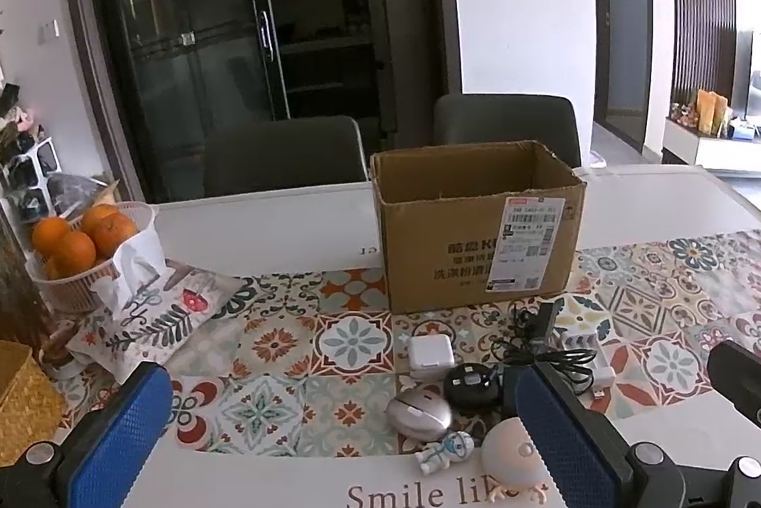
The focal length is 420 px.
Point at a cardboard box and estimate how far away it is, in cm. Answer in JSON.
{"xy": [437, 209], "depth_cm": 42.2}
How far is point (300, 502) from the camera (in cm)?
31.8
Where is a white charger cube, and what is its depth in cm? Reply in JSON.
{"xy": [430, 351], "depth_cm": 41.5}
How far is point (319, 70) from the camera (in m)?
2.326
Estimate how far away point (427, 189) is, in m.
0.568
